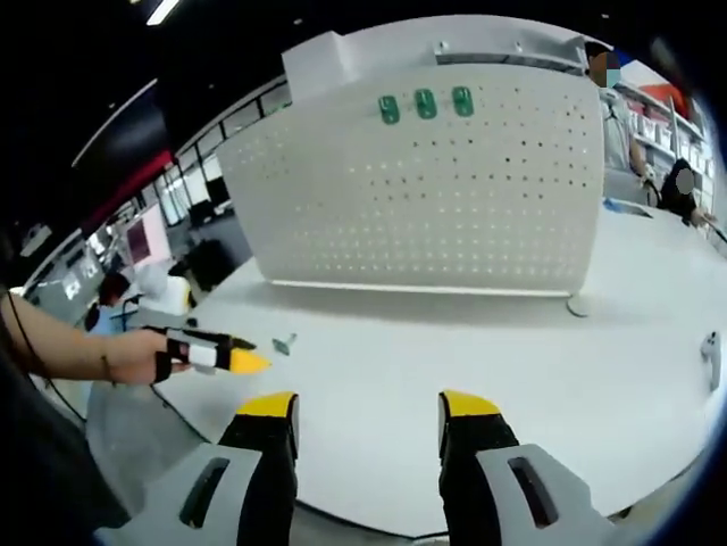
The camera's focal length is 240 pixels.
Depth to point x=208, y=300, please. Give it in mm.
601 mm
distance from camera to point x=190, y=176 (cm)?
397.0 cm
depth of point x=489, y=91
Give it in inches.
8.3 in
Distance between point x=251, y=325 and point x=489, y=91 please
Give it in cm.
58.1 cm
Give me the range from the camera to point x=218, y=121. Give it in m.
3.159 m
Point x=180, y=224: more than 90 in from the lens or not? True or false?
true
